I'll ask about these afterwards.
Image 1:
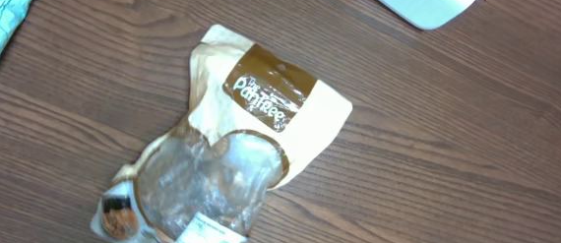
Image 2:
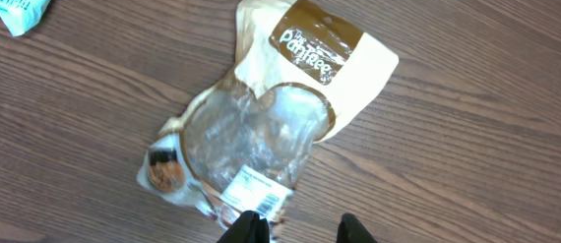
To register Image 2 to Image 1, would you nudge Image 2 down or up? down
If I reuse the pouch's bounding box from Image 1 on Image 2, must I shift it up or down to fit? up
